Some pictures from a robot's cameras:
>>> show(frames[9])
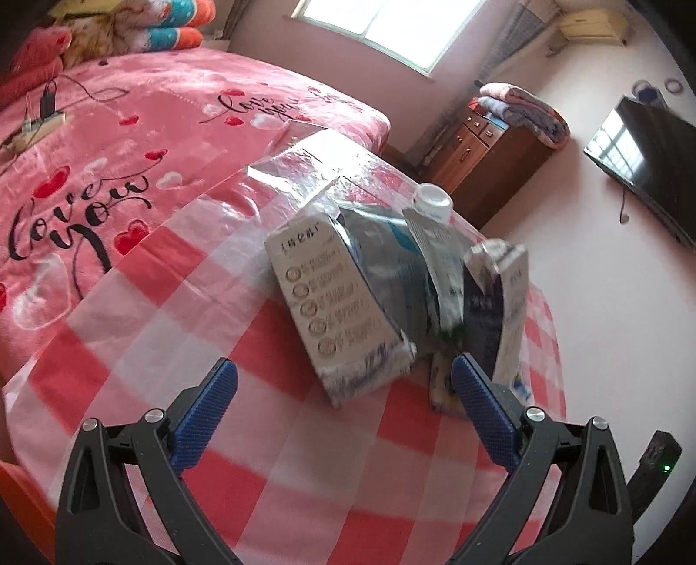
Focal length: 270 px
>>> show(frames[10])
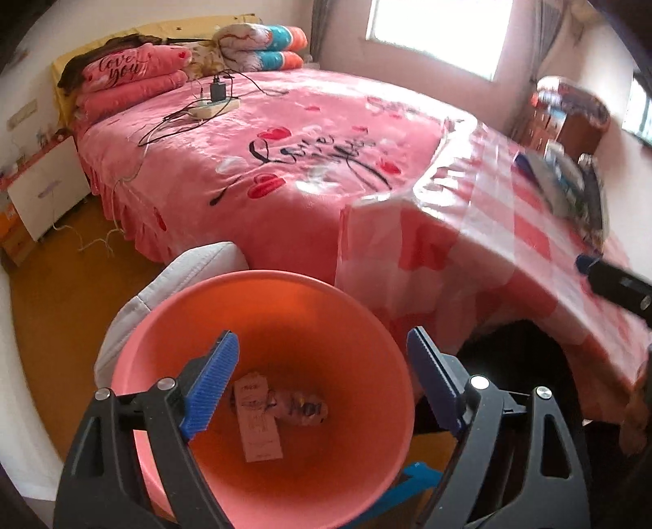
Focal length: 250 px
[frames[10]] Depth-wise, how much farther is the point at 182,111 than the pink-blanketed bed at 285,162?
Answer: 0.209 meters
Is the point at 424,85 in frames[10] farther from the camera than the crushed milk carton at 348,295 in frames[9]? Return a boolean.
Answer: True
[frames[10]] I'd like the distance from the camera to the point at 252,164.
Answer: 0.379 meters
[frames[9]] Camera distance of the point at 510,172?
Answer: 1.197 meters
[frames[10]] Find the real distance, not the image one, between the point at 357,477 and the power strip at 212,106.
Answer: 0.845 meters
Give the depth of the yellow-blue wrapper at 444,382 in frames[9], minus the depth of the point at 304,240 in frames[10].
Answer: -0.093 meters
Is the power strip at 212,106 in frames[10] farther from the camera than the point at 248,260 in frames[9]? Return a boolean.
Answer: True
